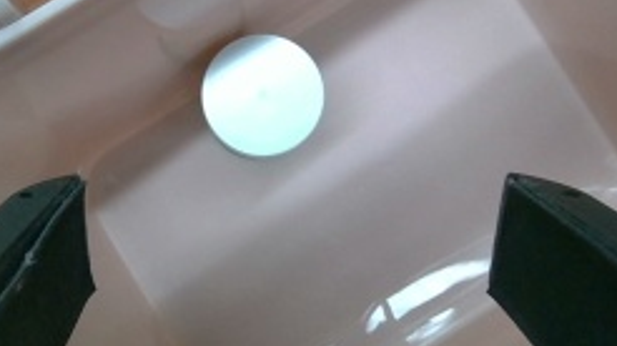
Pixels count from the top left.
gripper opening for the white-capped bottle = 4.0 centimeters
